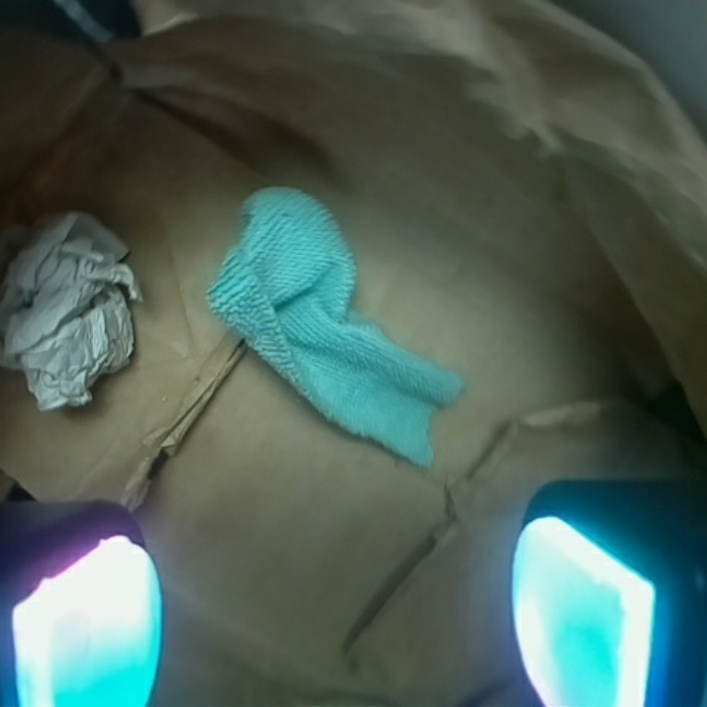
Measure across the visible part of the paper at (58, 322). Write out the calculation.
Real size ~ 6.1 cm
Edges: (29, 230), (85, 404)
Apparent size = sqrt((85 - 29)**2 + (404 - 230)**2) = 183 px
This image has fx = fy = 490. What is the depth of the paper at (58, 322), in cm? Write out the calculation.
Distance from the camera = focal length * real size / apparent size = 490 * 6.1 / 183 = 16.3 cm
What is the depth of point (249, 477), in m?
0.19
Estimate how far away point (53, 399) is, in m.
0.15
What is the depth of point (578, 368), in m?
0.18
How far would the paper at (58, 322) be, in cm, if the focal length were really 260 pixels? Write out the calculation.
Distance from the camera = focal length * real size / apparent size = 260 * 6.1 / 183 = 8.7 cm
